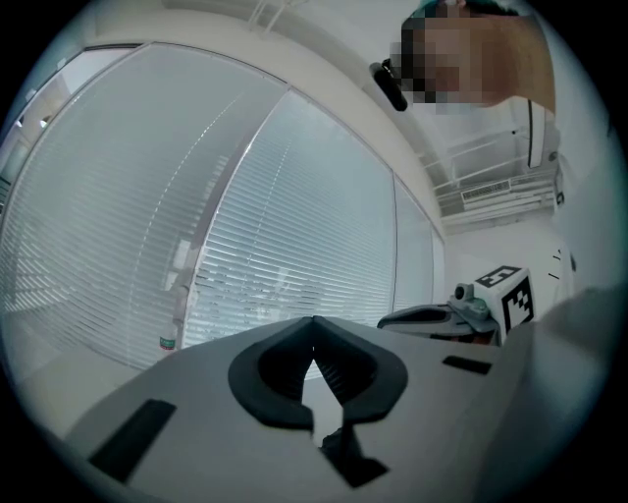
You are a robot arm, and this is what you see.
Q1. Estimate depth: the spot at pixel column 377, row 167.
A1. 1028 mm.

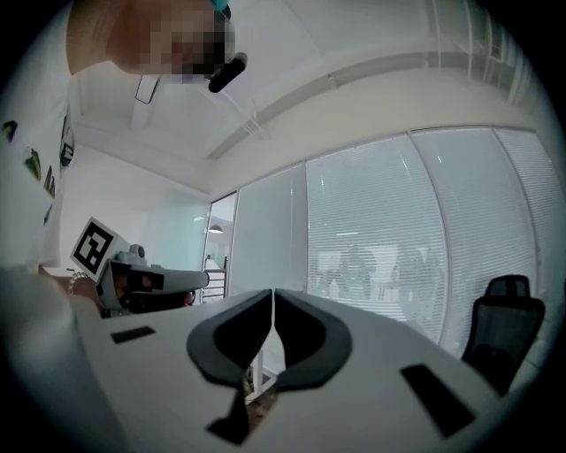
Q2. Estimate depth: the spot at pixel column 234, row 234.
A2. 1890 mm.

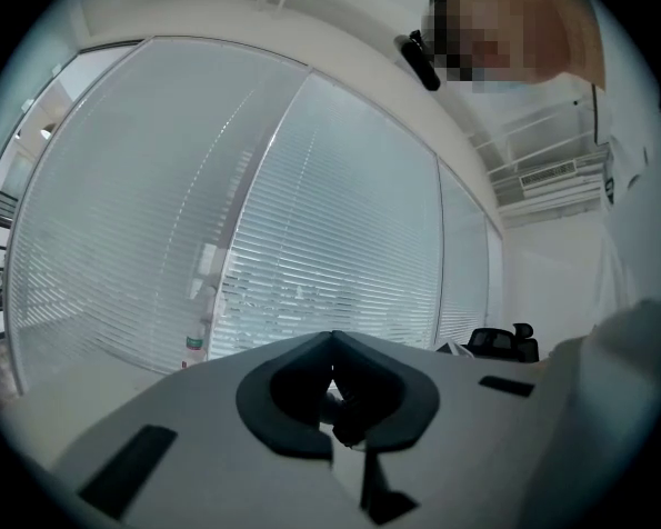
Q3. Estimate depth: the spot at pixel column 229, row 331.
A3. 441 mm.

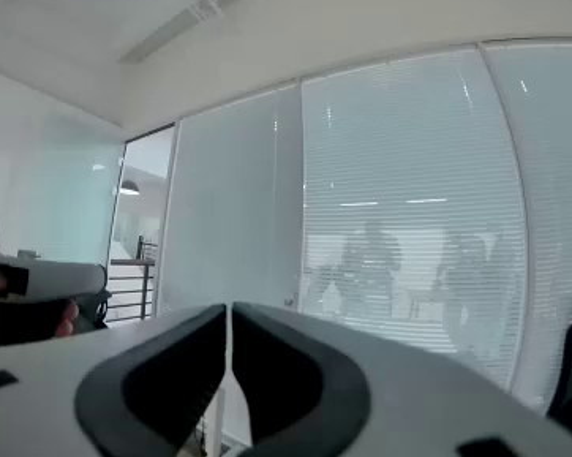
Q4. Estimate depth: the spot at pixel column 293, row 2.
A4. 1405 mm.

